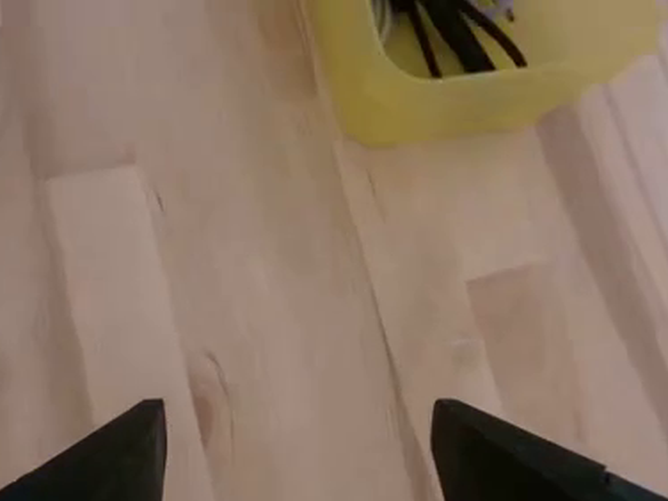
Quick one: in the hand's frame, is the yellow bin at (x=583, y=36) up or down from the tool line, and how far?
Move the gripper 8.6 centimeters up.
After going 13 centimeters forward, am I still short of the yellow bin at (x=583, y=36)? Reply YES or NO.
YES
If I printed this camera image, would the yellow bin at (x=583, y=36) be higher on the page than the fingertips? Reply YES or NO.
YES.
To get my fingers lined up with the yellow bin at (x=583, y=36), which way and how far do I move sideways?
About 14.1 centimeters to the right, I think.
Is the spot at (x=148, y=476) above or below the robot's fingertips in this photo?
In the photo, the spot at (x=148, y=476) is below the robot's fingertips.
